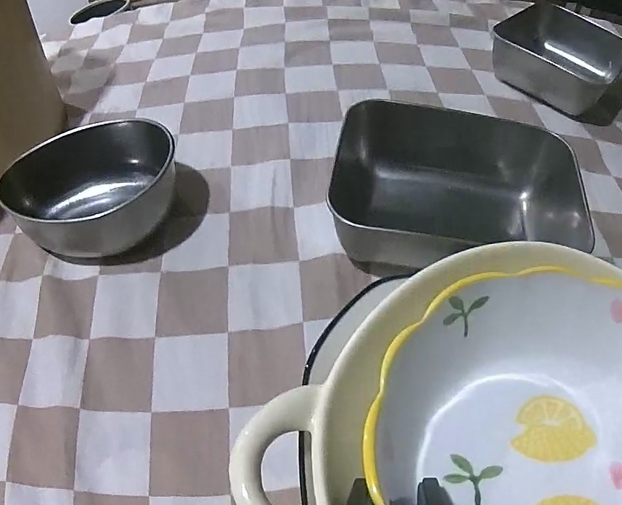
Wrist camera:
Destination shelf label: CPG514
Estimate how far the point at [458, 169] lies from the point at [361, 448] in the physical scene. Answer: 20.8 cm.
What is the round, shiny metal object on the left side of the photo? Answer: It is a round metal bowl.
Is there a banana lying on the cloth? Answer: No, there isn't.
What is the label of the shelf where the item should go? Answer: CPG514
How far do you reckon the cream two-handled dish near [333, 393] is from the lemon bowl near [542, 412]? Answer: 8.4 cm.
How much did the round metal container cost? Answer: Can't tell from the photo.
